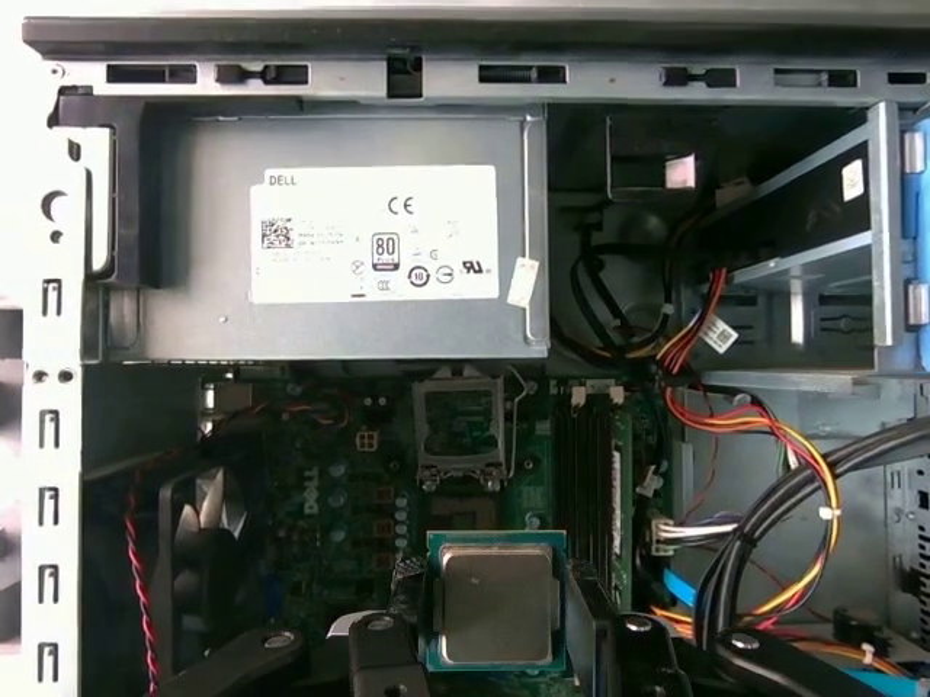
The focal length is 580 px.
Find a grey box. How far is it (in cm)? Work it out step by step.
Pixel: (201, 318)
Edge pixels: (164, 234), (546, 232)
Size in pixels = √((546 - 164)² + (234 - 232)²) = 382 px
Actual size ≈ 12.2 cm
Depth = focal length · actual size / size in pixels = 580 · 12.2 / 382 = 18.5 cm
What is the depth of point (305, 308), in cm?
18.2
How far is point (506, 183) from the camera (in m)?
0.18
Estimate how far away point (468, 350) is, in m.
0.18
